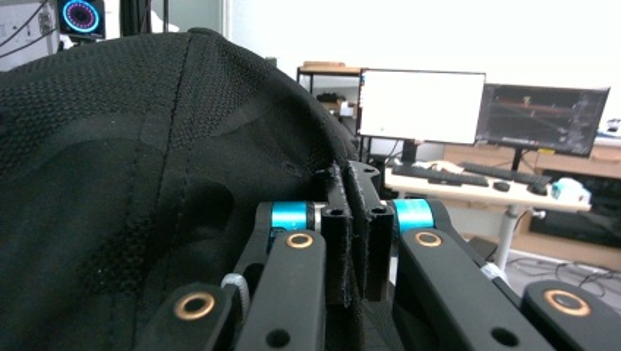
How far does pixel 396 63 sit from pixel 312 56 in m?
0.800

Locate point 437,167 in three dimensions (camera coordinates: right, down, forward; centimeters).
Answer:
(67.3, -4.0, 168.7)

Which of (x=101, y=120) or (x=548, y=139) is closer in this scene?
(x=101, y=120)

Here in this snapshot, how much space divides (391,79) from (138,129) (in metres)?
1.690

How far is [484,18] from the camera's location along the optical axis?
2.530 metres

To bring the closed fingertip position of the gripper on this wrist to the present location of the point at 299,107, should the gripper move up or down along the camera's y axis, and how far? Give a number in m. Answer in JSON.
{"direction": "up", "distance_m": 0.029}

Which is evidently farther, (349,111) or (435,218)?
(349,111)

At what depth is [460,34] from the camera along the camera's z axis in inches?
102.75

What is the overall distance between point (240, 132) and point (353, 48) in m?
3.092

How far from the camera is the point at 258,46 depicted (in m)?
3.259

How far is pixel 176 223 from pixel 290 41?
332.6cm

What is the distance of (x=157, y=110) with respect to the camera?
0.095 meters

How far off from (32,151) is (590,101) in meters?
1.948

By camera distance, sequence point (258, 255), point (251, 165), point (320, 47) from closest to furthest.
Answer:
point (258, 255)
point (251, 165)
point (320, 47)

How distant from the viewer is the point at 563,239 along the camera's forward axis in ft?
7.181

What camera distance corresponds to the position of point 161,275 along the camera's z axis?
0.088 metres

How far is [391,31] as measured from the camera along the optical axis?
279.5cm

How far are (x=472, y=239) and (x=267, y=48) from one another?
2556 millimetres

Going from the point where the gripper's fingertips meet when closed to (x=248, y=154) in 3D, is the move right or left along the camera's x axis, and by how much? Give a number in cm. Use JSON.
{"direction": "left", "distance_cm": 2.8}

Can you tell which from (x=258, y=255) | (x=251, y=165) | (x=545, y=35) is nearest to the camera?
(x=258, y=255)

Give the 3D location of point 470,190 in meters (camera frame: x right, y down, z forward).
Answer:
(0.700, 0.069, 1.383)

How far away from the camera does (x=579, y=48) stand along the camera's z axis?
7.709 feet

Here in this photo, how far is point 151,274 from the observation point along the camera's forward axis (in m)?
0.087

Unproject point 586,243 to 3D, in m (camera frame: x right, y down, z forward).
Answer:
(1.870, 0.465, 2.139)

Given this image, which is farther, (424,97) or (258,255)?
(424,97)

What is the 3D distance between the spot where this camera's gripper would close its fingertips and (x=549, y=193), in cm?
163.6

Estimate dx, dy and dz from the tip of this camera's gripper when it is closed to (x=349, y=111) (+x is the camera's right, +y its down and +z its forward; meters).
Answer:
(0.353, -0.593, 2.844)
